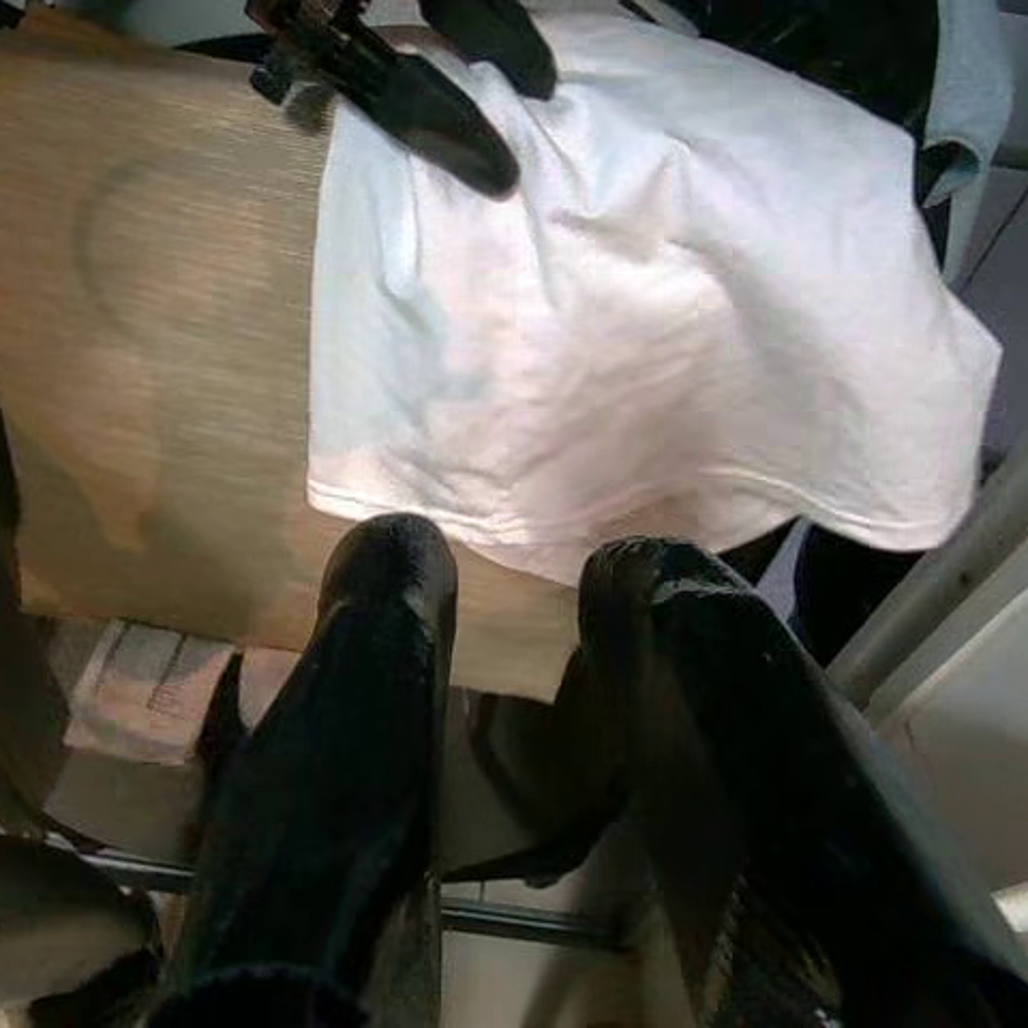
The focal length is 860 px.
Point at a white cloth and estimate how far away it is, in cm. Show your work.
Pixel: (699, 337)
Edges: (313, 292), (964, 308)
Size in the image = sqrt((964 - 313)^2 + (308 - 292)^2) = 651 px
Physical size: about 22.4 cm
Depth = focal length * physical size / size in the image = 860 * 22.4 / 651 = 29.6 cm
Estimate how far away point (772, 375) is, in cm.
30.7
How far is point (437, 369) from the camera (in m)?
0.326
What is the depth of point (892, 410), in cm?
28.5
